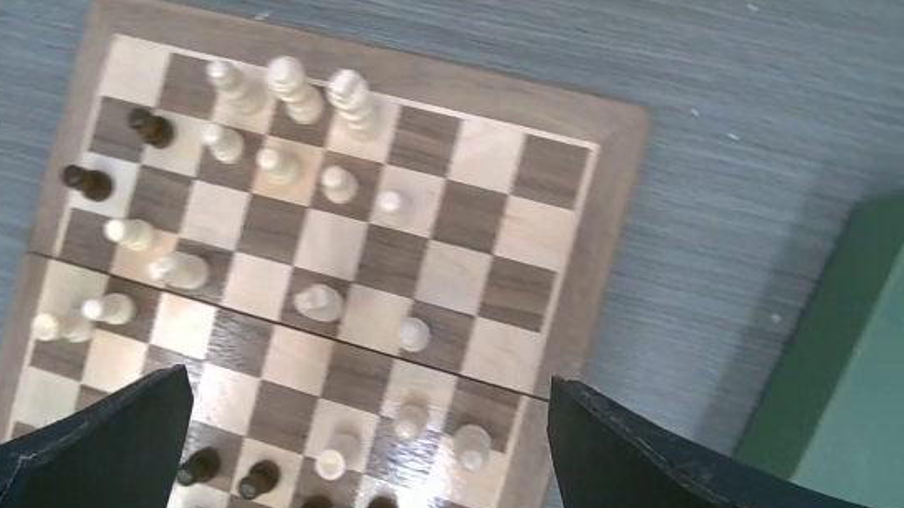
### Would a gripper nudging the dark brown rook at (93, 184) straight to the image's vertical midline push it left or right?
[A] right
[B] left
A

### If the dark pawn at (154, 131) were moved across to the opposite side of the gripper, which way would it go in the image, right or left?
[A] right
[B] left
A

